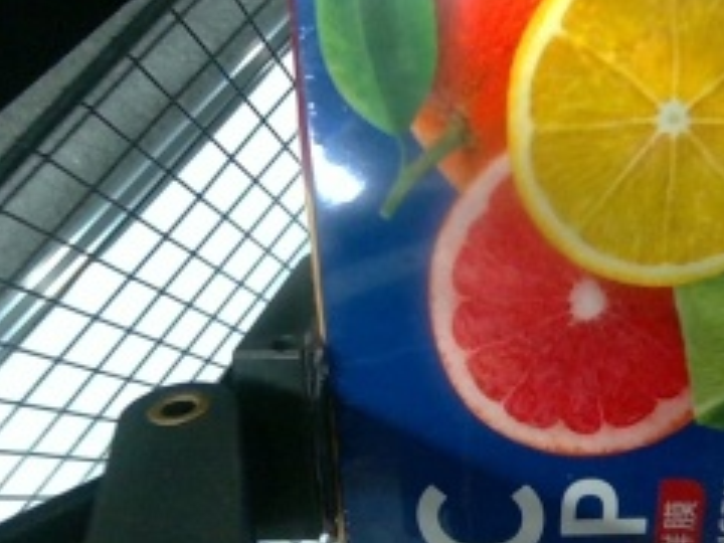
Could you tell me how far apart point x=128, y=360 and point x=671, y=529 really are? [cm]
26.9

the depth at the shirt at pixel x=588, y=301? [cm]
Shirt not visible.

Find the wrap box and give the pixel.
x=574, y=276

